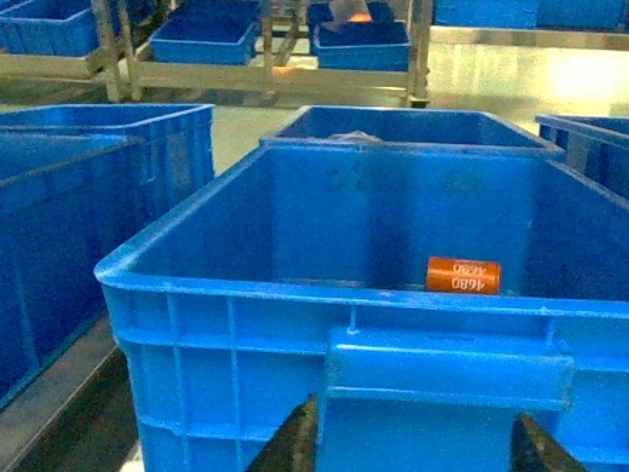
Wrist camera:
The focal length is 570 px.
what is distance of the spot at pixel 321,116 to the camera
Reply in plain English. Answer: The picture puts the spot at pixel 321,116 at a depth of 104.1 centimeters.
Compare the spot at pixel 294,421 with the spot at pixel 343,186: which one is closer to the camera? Reply in plain English. Answer: Between the spot at pixel 294,421 and the spot at pixel 343,186, the one closer to the camera is the spot at pixel 294,421.
Does the spot at pixel 588,241 appear deeper in the image than the spot at pixel 303,114? True or false? Answer: False.
Does the spot at pixel 39,384 lie beyond 100 centimeters of the camera? True or false? Answer: False.
Let me know the depth of the spot at pixel 46,287. Reply in plain English. Answer: Seen from the camera, the spot at pixel 46,287 lies at a depth of 49.7 centimeters.
